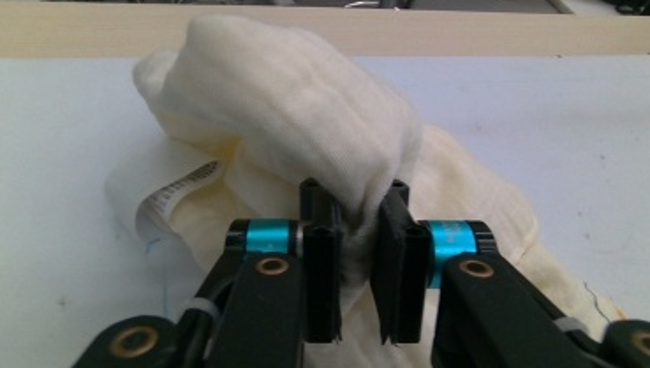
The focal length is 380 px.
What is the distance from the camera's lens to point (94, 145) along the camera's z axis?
0.17 meters

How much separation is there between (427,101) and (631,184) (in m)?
0.12

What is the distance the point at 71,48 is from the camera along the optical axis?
22.0 centimetres

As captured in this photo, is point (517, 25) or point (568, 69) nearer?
point (568, 69)

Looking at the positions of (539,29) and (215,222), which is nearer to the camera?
(215,222)

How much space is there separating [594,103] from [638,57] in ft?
0.30

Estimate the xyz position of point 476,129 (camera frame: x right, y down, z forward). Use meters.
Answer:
(0.083, -0.030, 0.212)

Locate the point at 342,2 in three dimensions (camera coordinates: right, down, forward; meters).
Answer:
(0.066, -0.701, 1.487)

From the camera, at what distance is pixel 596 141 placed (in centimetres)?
22.3

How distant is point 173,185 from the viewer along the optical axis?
0.13 m

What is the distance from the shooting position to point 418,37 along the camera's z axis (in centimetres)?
27.3

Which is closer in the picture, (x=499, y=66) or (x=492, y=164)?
(x=492, y=164)

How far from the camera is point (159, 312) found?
0.13 metres

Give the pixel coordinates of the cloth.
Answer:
(293, 92)

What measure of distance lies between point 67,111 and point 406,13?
24.2cm

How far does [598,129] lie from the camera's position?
23.0 cm

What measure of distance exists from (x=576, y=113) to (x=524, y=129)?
0.152 ft

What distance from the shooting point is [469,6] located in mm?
1701
